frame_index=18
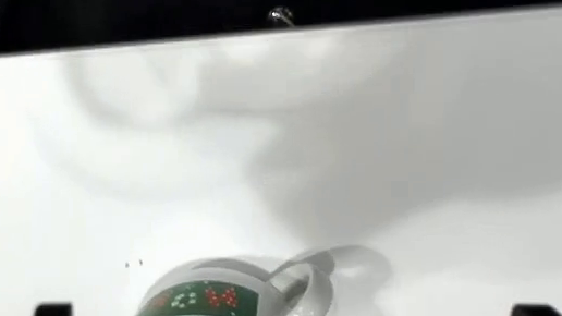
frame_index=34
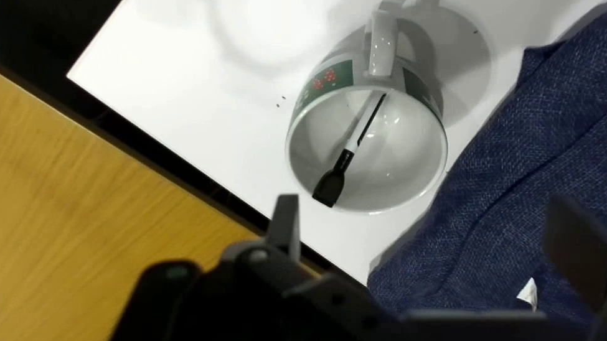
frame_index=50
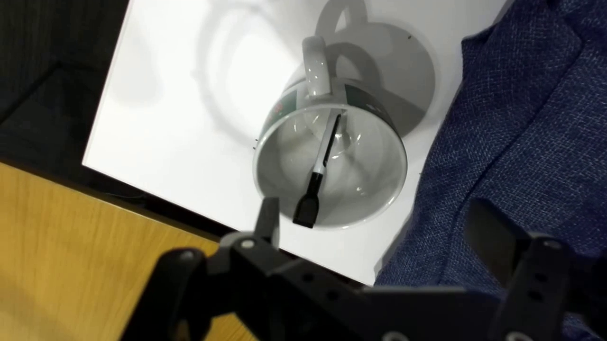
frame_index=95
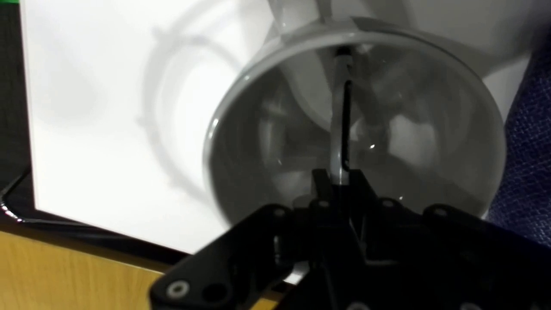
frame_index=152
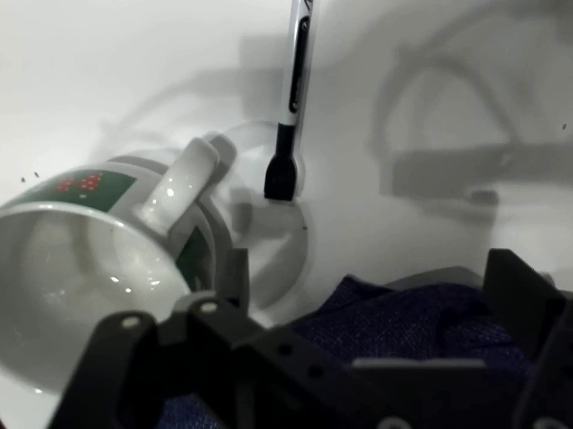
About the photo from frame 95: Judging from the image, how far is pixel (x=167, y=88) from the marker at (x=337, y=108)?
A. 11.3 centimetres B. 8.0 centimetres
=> A. 11.3 centimetres
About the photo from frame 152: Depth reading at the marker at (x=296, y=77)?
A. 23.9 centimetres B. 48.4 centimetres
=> A. 23.9 centimetres
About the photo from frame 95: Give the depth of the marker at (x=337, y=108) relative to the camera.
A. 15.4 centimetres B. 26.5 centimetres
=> A. 15.4 centimetres
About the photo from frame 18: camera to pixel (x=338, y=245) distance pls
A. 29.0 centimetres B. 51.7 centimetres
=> B. 51.7 centimetres
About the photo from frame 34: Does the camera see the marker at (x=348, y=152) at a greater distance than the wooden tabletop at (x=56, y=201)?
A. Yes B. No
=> B. No
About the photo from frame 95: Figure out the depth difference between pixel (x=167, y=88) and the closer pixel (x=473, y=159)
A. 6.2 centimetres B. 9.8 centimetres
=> A. 6.2 centimetres
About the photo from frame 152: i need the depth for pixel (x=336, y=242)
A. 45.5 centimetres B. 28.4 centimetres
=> B. 28.4 centimetres
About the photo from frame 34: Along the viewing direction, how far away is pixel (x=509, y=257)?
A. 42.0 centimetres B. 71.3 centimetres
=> A. 42.0 centimetres
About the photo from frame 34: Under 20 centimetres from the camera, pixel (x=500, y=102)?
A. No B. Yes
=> A. No
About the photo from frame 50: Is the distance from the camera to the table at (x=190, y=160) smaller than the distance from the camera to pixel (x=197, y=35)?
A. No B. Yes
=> A. No
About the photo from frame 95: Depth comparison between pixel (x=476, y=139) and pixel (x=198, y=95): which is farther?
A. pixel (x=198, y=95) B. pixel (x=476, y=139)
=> A. pixel (x=198, y=95)
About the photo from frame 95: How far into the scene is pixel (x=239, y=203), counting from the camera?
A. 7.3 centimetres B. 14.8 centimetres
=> B. 14.8 centimetres
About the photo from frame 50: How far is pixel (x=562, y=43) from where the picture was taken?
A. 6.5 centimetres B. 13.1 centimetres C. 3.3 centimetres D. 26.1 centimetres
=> D. 26.1 centimetres
